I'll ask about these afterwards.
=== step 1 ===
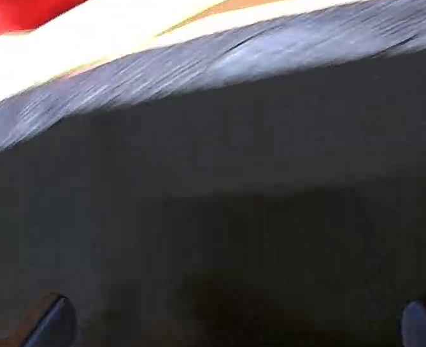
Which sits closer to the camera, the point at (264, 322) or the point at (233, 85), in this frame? point at (264, 322)
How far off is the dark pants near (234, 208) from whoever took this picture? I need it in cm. 14.6
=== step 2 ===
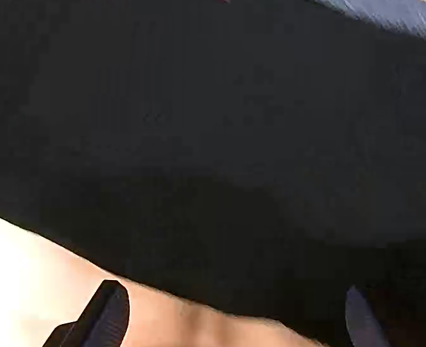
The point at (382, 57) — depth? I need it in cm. 18.0
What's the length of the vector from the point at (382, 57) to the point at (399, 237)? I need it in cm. 9.0
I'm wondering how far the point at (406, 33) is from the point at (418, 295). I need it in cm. 13.7
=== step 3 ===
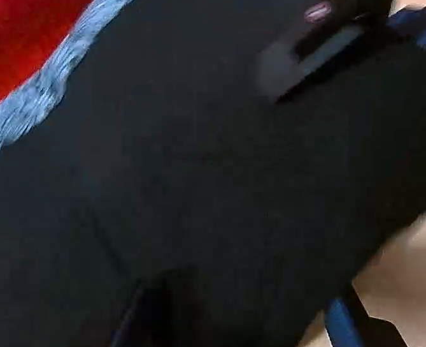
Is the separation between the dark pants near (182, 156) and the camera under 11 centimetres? no
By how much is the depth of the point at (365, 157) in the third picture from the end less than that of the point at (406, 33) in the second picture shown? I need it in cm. 5.1
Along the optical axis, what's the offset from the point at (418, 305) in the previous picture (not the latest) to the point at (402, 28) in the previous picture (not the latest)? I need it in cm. 3.7
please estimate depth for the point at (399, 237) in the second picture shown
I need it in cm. 15.8
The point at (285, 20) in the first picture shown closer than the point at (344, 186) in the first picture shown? no
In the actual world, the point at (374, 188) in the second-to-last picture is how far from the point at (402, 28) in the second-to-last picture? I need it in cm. 9.8
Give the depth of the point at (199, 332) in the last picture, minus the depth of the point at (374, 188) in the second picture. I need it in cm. -3.1
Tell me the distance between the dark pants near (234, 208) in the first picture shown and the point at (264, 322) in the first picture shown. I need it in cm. 4.3
